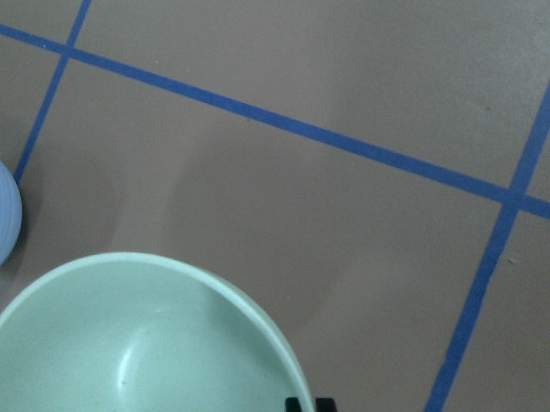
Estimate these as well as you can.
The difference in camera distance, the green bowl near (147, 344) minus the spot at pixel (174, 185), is -5.1 inches.
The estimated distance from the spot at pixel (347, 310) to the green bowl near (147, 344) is 5.6 inches.
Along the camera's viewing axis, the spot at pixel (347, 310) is 11.0 inches out.
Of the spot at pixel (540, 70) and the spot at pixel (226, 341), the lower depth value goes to the spot at pixel (226, 341).
